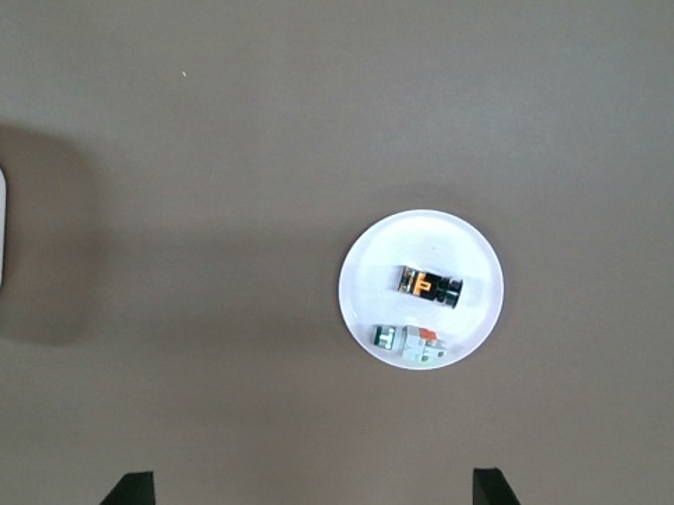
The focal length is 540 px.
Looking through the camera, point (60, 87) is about 623 millimeters away.
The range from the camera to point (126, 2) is 603 millimeters.
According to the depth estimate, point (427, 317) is 624 millimeters from the camera.
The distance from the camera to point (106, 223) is 642 millimeters.
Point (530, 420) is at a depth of 634 millimeters.
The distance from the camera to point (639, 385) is 616 millimeters.
